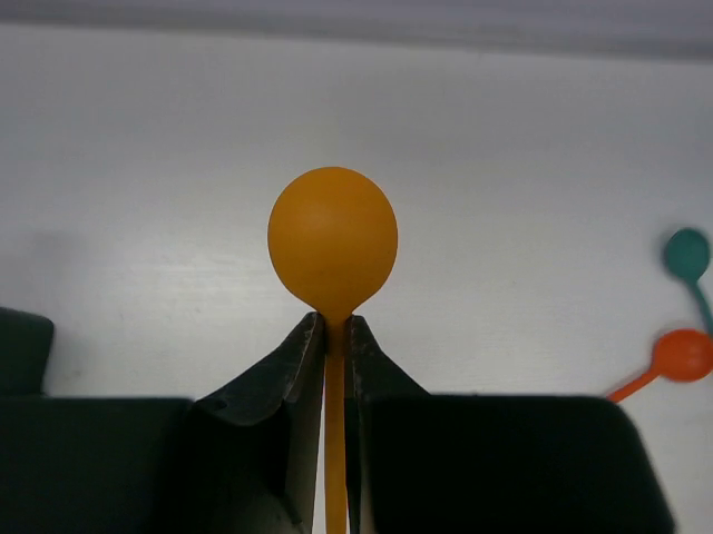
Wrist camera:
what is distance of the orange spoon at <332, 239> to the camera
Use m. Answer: approximately 0.129 m
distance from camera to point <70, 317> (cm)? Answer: approximately 29.6 cm
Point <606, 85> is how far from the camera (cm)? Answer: approximately 35.5 cm
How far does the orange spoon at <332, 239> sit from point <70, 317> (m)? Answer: approximately 0.254 m
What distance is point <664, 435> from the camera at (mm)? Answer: approximately 316 mm
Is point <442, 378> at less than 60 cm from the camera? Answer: yep
